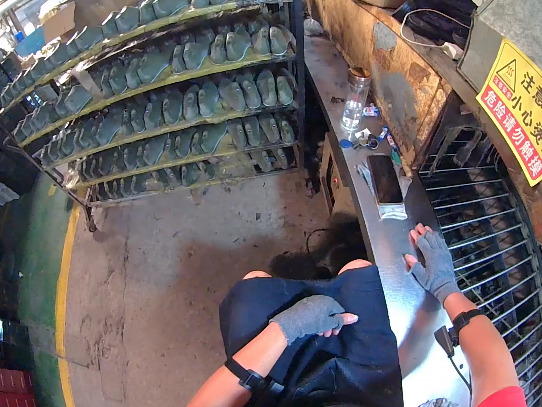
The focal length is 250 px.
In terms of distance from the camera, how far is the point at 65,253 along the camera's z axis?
1322mm

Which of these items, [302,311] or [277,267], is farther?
[277,267]

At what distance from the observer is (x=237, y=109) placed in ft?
3.050

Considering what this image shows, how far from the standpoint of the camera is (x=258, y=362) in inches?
14.78

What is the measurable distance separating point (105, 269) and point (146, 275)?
12.77 inches

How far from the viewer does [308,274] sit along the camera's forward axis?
1.174 meters

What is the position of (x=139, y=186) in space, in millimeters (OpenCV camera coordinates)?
(-847, -104, 1439)

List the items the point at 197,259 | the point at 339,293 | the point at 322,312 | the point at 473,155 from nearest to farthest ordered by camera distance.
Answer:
1. the point at 322,312
2. the point at 339,293
3. the point at 473,155
4. the point at 197,259

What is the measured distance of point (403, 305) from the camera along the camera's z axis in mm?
487

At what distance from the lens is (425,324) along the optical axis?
506mm

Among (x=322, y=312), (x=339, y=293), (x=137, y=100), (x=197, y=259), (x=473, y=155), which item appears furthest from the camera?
(x=197, y=259)

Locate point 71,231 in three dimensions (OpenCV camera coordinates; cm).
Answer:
(-147.6, 22.1, 139.8)

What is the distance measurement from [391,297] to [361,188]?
0.296 metres

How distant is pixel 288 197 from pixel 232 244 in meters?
0.406

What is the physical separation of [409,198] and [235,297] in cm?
51.7

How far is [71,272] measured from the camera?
4.140 feet

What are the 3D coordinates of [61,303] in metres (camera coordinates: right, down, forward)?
(-1.416, 0.698, 1.140)

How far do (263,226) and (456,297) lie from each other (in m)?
1.042

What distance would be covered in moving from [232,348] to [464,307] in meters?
0.485

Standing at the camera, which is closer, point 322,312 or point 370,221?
point 322,312

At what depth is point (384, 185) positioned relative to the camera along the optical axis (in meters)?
0.852

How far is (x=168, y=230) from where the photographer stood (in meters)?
1.374

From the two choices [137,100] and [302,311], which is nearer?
[302,311]
